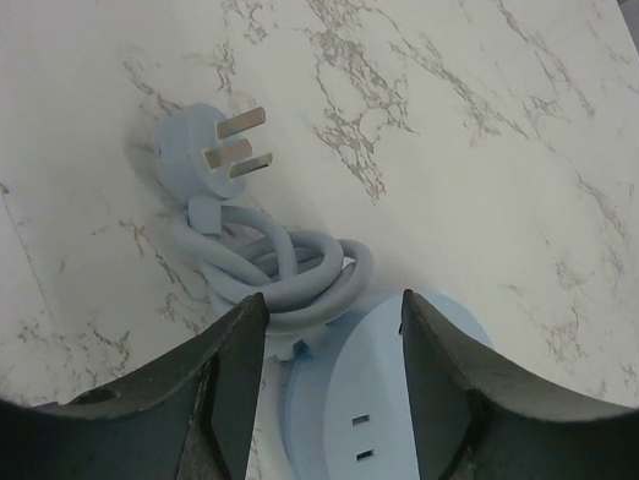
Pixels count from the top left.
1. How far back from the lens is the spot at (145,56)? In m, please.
0.199 meters
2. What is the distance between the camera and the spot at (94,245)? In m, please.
0.174 meters
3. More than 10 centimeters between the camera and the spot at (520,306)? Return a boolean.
True
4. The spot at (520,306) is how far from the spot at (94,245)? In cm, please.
22.9 centimeters
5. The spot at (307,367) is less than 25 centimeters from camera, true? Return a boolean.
True
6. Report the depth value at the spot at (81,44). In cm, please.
18.8 centimeters
